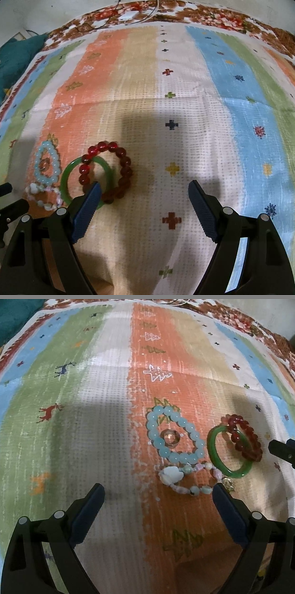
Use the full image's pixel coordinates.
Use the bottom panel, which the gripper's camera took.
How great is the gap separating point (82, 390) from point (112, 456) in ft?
0.313

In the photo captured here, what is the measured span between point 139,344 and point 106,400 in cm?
14.7

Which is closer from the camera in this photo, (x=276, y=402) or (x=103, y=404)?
(x=103, y=404)

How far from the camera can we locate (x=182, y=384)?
0.634 feet

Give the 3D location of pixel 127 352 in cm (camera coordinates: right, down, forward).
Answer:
(-3.6, -15.3, 20.2)

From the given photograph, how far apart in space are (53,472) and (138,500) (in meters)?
0.088

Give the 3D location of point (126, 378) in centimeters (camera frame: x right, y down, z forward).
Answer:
(-3.0, -9.0, 17.9)

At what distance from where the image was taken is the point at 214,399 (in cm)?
19.5

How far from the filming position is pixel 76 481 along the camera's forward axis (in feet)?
0.404

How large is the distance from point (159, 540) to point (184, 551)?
29mm

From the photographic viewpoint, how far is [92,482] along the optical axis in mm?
126

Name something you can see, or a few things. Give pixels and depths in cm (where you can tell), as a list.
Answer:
- red bead bracelet [250,441]
- green bangle [212,452]
- light blue bead bracelet [153,434]
- small ring [170,438]
- striped cloth [99,422]: 15.0 cm

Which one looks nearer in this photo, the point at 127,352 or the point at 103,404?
the point at 103,404

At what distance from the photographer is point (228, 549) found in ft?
0.381

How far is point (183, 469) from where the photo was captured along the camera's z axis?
0.145m

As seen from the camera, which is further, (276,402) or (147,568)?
(276,402)

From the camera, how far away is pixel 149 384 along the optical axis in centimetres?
18.2

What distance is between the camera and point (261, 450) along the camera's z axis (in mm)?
168
